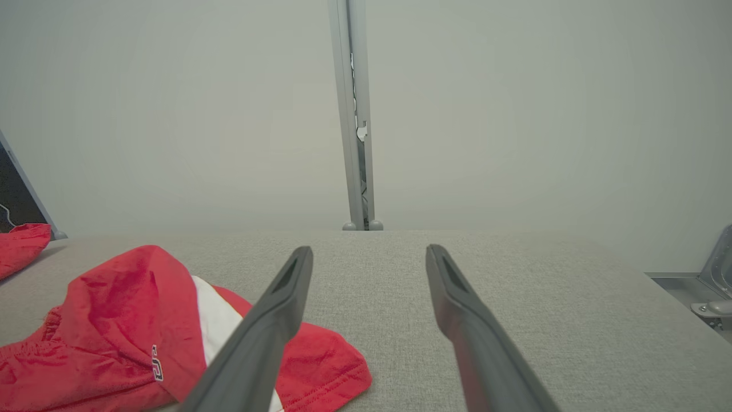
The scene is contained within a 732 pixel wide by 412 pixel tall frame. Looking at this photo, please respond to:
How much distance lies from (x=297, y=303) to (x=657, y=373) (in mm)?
310

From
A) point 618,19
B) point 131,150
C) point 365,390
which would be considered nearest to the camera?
point 365,390

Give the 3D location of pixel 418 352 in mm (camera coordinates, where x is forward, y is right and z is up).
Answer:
(245, 47, -110)

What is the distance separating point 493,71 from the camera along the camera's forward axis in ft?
2.01

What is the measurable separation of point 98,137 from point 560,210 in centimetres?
125.9

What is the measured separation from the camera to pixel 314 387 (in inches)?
8.09

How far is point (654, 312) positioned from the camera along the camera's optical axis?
0.28 metres

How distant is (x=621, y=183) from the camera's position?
2.236 ft

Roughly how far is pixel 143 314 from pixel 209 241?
251 millimetres

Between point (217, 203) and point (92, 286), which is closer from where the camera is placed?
point (92, 286)

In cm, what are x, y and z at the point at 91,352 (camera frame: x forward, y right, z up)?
(19.4, -19.8, -9.1)

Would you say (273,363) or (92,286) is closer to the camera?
(273,363)

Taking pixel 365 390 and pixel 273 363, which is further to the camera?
pixel 365 390

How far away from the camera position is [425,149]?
702 millimetres

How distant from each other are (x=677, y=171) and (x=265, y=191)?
3.455 feet

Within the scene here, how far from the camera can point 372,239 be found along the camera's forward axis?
450 millimetres

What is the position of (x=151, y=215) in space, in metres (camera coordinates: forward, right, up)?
(0.840, -0.646, 0.035)

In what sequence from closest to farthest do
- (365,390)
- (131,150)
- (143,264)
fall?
(365,390) → (143,264) → (131,150)

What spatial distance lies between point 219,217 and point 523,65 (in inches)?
34.13

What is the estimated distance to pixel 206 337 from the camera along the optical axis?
20.2cm

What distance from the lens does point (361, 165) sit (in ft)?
2.43

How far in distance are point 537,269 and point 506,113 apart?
0.45 m

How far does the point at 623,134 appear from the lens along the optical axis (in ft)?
2.08
